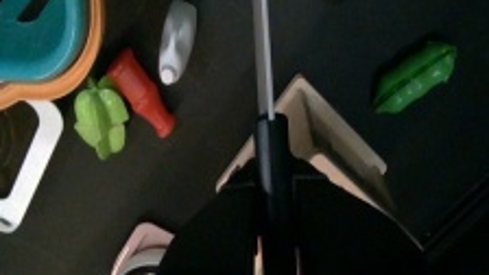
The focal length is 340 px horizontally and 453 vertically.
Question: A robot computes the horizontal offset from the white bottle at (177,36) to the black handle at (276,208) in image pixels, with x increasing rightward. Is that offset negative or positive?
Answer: positive

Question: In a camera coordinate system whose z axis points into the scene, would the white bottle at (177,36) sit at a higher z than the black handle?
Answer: yes

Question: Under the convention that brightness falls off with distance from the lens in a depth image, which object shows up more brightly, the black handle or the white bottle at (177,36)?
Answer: the black handle

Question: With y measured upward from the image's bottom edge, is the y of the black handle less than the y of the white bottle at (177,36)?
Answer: yes

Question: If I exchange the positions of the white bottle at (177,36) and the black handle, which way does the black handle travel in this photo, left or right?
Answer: left

